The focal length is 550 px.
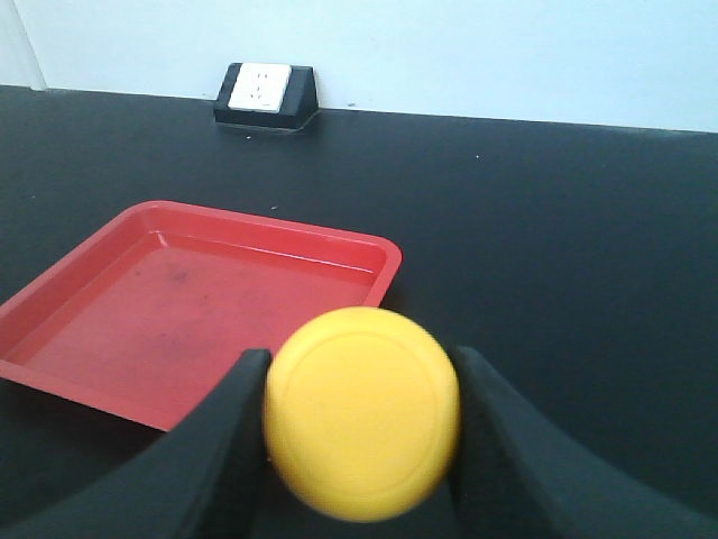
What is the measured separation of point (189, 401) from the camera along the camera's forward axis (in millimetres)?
447

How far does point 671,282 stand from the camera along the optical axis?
530mm

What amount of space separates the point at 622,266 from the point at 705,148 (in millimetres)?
301

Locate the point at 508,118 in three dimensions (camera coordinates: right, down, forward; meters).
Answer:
(0.229, -0.203, 0.845)

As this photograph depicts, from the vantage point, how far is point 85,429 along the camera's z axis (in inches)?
17.14

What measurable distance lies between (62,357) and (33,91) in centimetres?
80.2

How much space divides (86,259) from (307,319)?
0.247 meters

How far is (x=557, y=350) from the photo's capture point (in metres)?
0.469

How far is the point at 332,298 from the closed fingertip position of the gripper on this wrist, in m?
0.417

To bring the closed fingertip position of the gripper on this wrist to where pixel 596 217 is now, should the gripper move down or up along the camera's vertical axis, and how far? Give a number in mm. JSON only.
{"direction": "up", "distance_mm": 69}

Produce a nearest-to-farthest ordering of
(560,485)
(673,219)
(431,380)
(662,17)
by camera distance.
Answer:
(560,485) → (431,380) → (673,219) → (662,17)

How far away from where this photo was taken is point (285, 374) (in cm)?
10.5

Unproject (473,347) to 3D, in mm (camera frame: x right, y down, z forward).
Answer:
(100, 82, 478)

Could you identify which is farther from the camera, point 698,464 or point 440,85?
point 440,85

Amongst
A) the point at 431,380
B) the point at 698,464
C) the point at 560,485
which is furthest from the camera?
the point at 698,464

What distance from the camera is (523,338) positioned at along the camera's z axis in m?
0.483

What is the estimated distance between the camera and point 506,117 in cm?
84.6

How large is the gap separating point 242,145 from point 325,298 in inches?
15.12

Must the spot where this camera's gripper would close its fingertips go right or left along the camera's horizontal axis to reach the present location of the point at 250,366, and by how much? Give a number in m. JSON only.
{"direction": "left", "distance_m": 0.020}

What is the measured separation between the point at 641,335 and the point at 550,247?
0.446 ft

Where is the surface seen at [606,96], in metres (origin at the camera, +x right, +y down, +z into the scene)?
(0.349, -0.220, 0.785)

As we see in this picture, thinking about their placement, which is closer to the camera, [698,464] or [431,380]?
[431,380]

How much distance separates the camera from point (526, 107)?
827 mm

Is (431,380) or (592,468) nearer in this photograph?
(592,468)

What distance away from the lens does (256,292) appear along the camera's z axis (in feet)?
1.805

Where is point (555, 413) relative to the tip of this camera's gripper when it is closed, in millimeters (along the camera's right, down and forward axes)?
(149, 92, 300)

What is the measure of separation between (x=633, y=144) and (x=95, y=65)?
91.4cm
